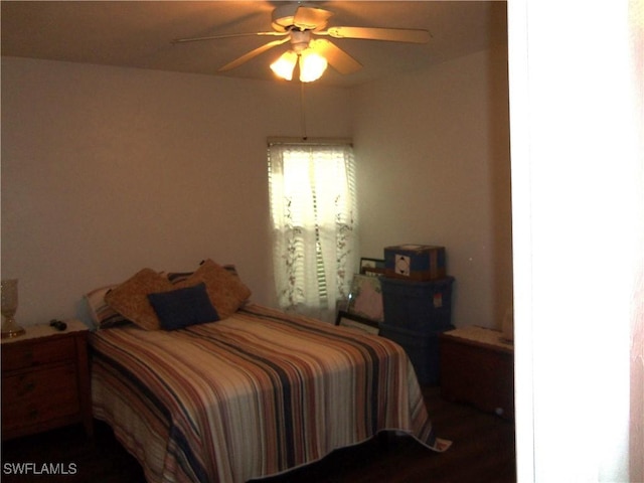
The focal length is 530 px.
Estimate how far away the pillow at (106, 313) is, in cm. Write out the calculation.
Endpoints: (96, 288), (112, 326)
True span ≈ 27.8 cm
Span in the image = √((112 − 96)² + (326 − 288)²) = 41 px
Distance from the camera = focal length × true span / span in the image = 530 × 27.8 / 41 = 359.4 cm
